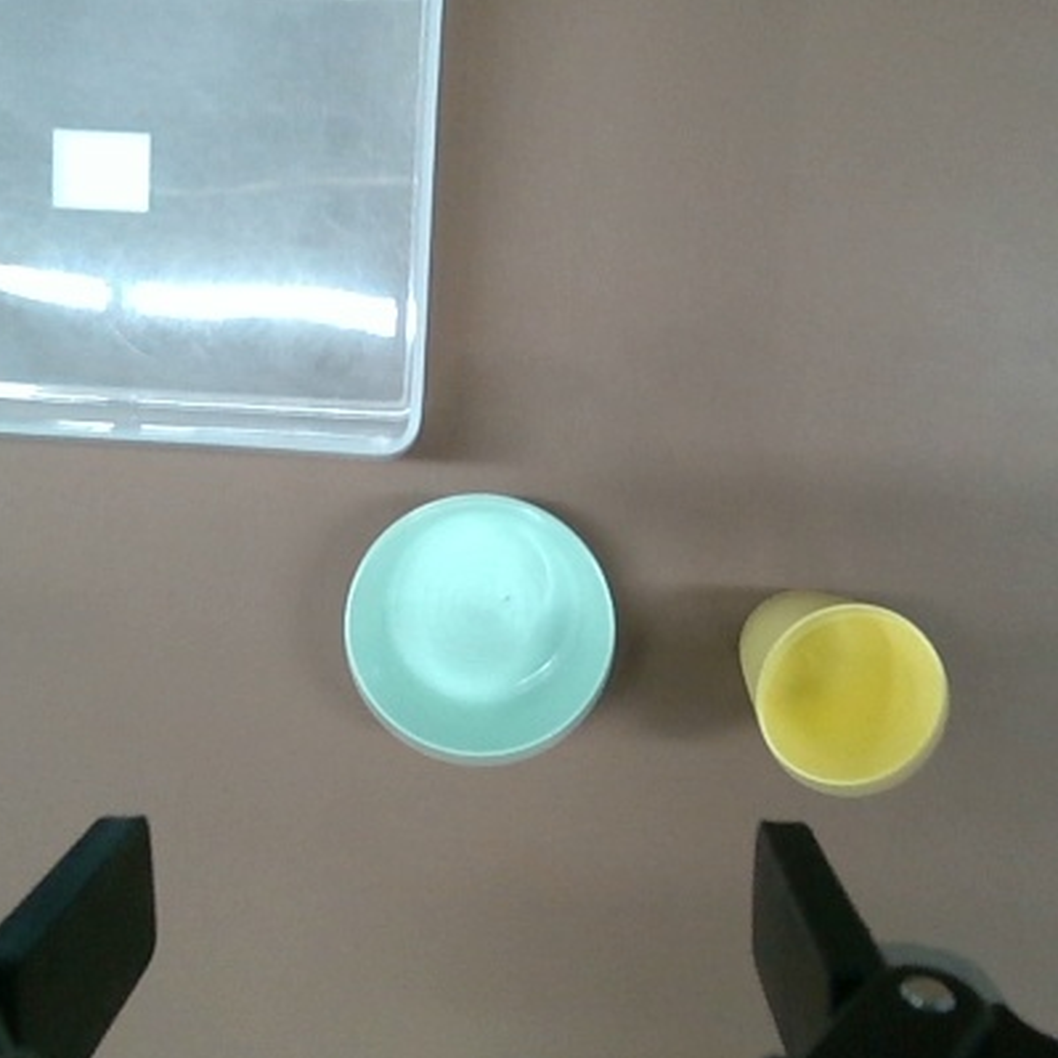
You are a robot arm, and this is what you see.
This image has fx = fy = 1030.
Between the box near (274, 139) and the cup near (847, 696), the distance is 37.2cm.
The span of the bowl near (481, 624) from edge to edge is 12.6cm.
